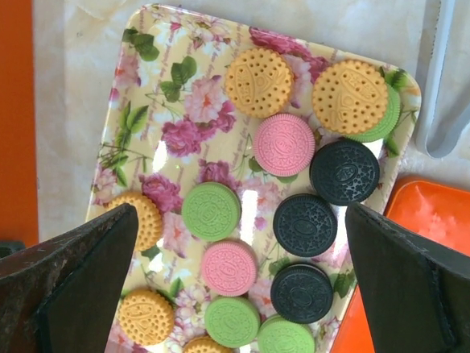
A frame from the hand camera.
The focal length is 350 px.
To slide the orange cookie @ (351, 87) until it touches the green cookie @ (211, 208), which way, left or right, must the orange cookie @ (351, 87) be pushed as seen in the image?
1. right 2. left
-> 2.
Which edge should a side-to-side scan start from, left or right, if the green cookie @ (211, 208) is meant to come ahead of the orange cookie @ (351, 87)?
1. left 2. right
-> 1.
